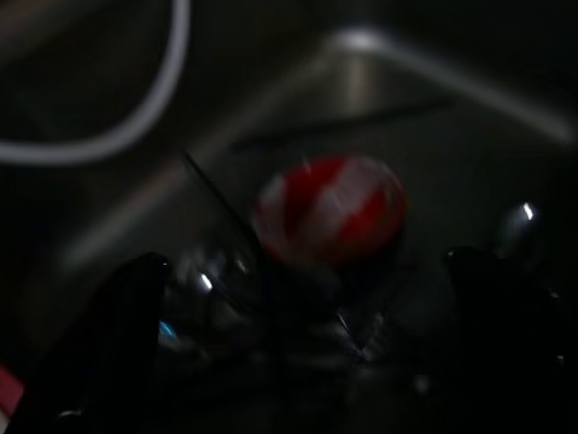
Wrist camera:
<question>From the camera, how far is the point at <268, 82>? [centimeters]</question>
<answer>The camera is separated from the point at <268, 82> by 44.7 cm.</answer>
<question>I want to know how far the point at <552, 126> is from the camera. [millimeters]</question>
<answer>From the viewpoint of this photo, the point at <552, 126> is 436 mm away.</answer>
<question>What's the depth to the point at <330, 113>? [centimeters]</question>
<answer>In this image, the depth of the point at <330, 113> is roughly 45.4 cm.</answer>
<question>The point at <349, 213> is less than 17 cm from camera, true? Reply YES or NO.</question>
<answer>NO</answer>
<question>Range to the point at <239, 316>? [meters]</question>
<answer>The point at <239, 316> is at a depth of 0.347 m.</answer>
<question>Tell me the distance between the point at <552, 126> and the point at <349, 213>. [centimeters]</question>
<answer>The point at <349, 213> lies at a distance from the point at <552, 126> of about 21.8 cm.</answer>
